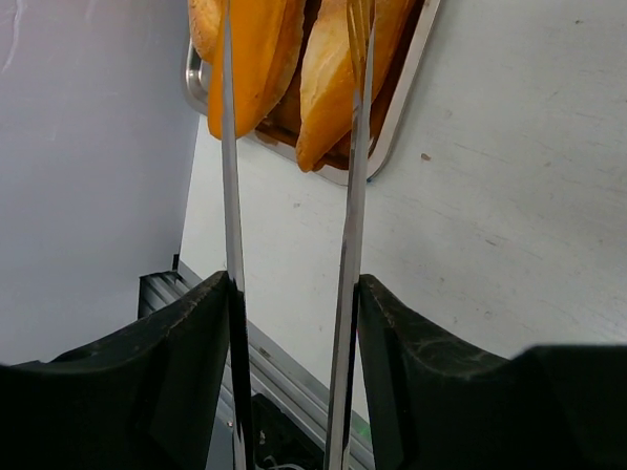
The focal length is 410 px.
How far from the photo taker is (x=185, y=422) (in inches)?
3.71

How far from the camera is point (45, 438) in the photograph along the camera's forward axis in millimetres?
50

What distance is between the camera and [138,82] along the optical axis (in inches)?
16.39

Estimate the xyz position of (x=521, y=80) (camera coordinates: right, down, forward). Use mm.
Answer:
(113, -84, 224)

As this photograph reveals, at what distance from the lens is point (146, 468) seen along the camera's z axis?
0.075m

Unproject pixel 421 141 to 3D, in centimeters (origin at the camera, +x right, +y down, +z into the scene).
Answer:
(7.0, -6.1, 26.7)

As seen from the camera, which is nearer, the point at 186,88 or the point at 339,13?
the point at 339,13

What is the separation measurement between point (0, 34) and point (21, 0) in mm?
32

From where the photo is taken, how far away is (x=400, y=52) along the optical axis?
26.6 centimetres

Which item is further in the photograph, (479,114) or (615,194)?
(479,114)

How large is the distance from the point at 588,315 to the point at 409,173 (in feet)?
0.429

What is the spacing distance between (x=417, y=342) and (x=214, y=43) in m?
0.352

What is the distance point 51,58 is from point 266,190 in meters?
0.220

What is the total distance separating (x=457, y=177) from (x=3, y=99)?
37.2cm

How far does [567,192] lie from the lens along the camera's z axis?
21.6 centimetres

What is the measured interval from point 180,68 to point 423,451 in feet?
1.497

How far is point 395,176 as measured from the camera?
28.3 centimetres

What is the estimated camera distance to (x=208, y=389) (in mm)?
114

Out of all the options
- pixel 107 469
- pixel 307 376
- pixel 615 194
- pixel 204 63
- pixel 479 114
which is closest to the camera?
pixel 107 469

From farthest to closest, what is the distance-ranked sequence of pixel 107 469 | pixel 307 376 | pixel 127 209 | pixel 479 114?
pixel 127 209 > pixel 307 376 > pixel 479 114 > pixel 107 469

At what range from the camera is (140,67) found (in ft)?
1.348

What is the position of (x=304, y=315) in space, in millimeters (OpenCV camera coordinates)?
(-8, 70, 359)

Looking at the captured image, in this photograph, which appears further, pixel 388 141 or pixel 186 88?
pixel 186 88
